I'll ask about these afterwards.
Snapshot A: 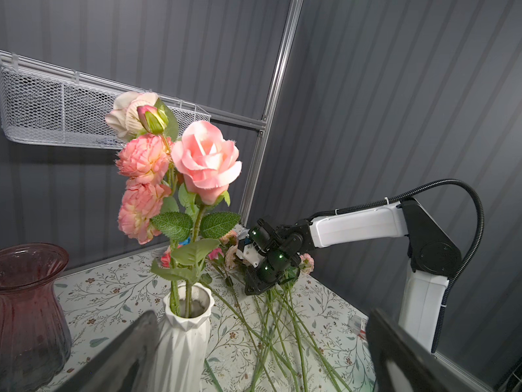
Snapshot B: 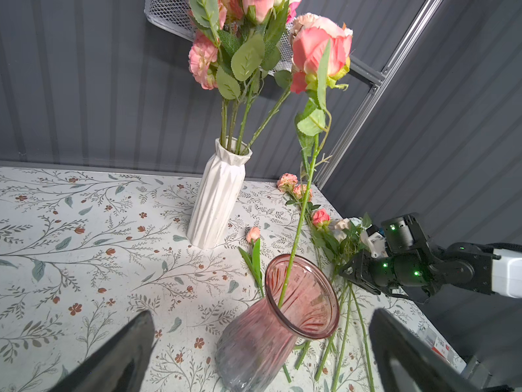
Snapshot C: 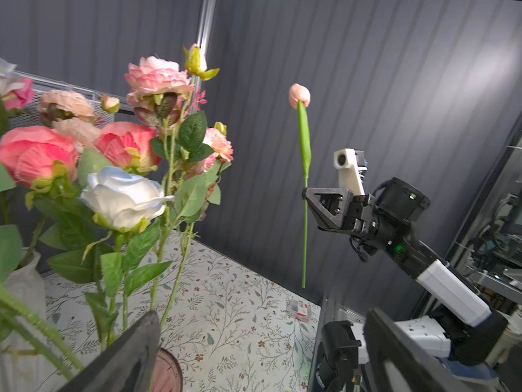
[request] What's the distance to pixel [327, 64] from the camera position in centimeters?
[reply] 69.5 cm
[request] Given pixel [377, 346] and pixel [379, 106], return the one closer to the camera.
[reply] pixel [377, 346]
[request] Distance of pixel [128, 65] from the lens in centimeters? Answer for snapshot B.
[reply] 48.5 cm
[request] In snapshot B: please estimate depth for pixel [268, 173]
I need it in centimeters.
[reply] 90.0 cm
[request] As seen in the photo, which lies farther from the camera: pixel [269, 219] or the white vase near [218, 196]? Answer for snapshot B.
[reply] pixel [269, 219]
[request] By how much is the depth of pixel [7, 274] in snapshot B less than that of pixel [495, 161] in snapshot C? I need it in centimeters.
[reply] 25.0 cm
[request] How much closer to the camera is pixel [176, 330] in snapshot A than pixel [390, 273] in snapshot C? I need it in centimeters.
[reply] 44.1 cm
